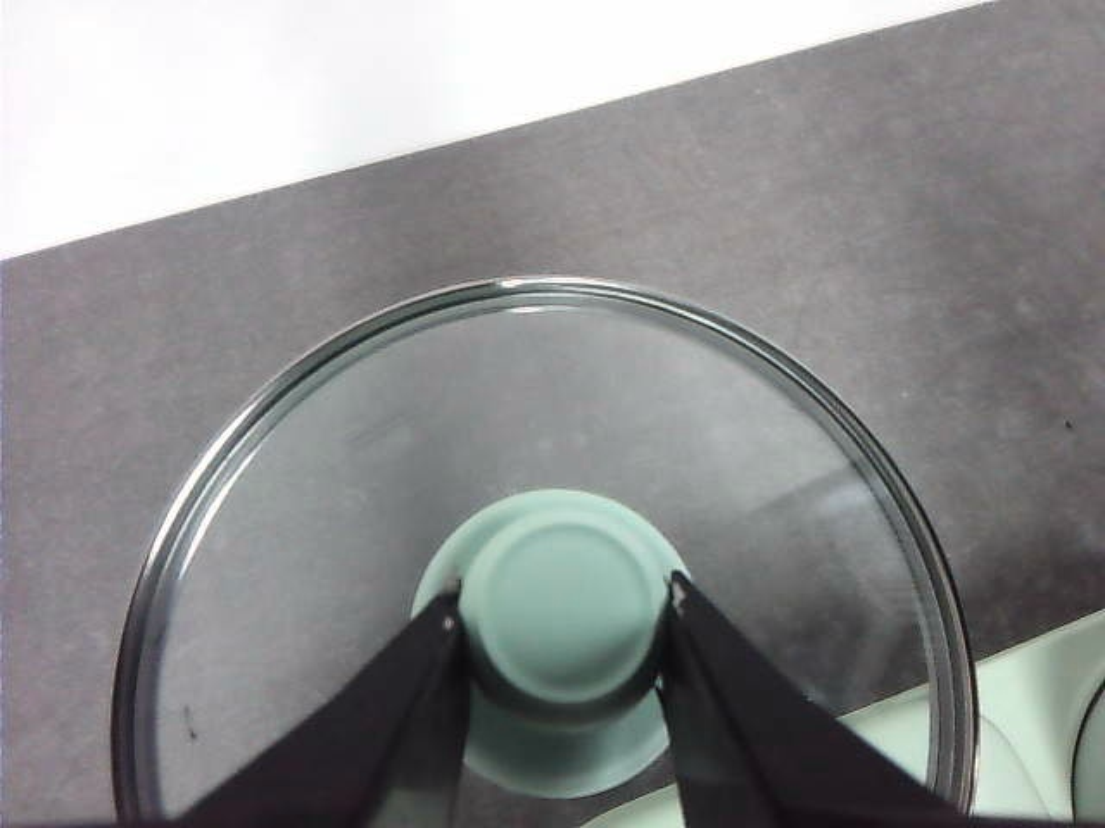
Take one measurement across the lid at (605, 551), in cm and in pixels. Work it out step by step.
Physical size: about 15.4 cm
Opposite edges: (151, 551), (938, 551)
Apparent size = 938 - 151 = 787 px
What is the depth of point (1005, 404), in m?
0.417
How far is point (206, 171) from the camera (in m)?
0.445
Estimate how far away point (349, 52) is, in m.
0.423
